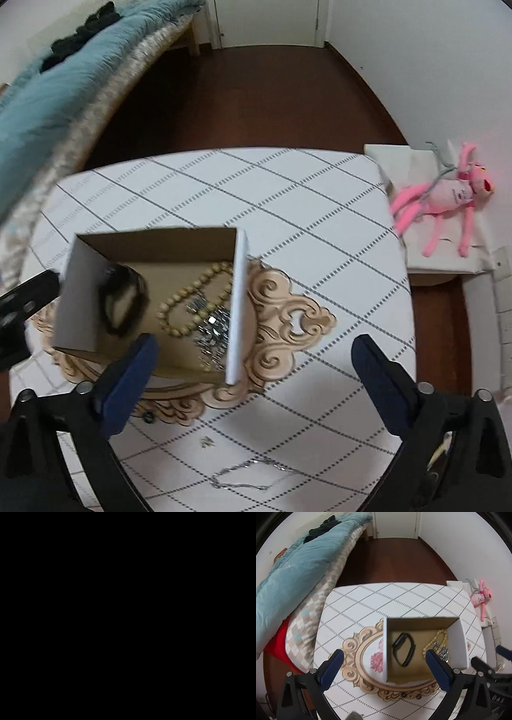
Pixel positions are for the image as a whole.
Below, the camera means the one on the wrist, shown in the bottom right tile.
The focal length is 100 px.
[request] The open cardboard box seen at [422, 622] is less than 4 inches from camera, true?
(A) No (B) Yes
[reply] A
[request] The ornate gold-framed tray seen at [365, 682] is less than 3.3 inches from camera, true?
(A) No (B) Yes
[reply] A
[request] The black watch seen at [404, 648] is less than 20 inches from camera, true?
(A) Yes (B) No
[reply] A
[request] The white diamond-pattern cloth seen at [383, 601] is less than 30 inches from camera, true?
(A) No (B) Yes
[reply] B
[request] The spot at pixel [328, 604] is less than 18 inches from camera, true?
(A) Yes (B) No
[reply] A
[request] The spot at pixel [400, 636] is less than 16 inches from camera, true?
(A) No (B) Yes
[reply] B
